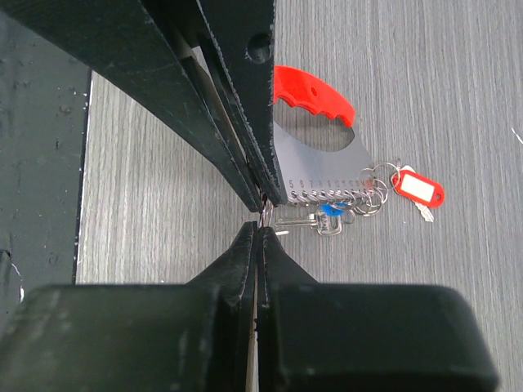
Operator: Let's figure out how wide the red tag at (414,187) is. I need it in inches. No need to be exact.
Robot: 1 inch wide.
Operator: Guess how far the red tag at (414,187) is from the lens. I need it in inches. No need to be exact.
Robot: 11 inches or so.
